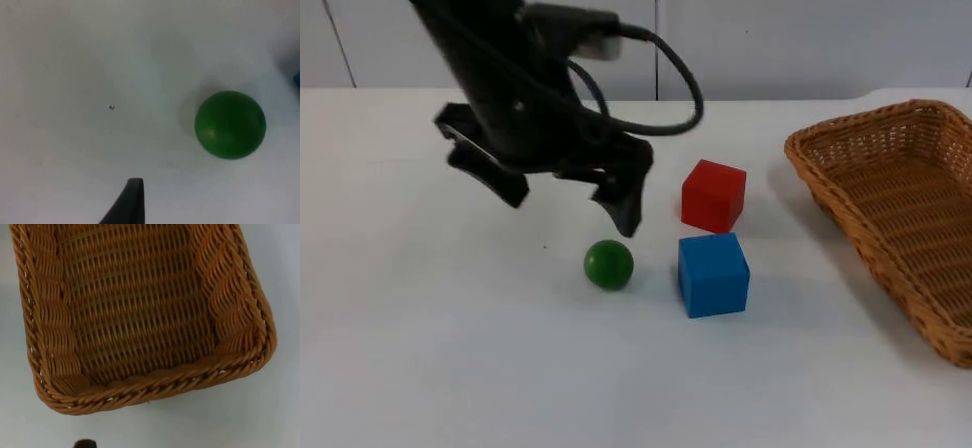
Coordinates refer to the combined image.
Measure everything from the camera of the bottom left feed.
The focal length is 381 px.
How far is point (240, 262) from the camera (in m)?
0.312
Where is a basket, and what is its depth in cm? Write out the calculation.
Pixel: (152, 386)
Endpoints: (23, 312), (257, 277)
Apparent size = √((257 - 23)² + (312 - 277)²) = 237 px
Actual size ≈ 19.0 cm
Depth = focal length × actual size / apparent size = 381 × 19.0 / 237 = 30.5 cm
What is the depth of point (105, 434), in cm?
34.5
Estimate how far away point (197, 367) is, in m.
0.301
